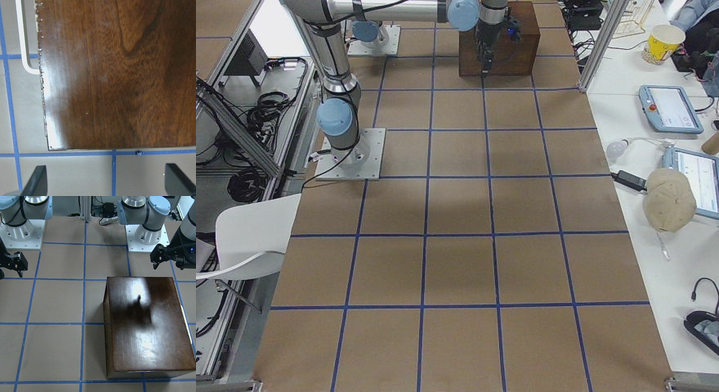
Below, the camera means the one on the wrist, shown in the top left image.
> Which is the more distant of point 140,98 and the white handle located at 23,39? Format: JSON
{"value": "white handle located at 23,39"}
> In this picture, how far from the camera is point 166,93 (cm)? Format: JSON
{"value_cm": 23.0}
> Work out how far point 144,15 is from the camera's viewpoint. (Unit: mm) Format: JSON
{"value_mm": 207}
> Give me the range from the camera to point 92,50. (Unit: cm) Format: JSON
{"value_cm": 21.2}
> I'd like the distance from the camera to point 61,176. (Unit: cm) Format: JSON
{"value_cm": 49.1}
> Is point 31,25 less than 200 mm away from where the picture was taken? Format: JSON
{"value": false}
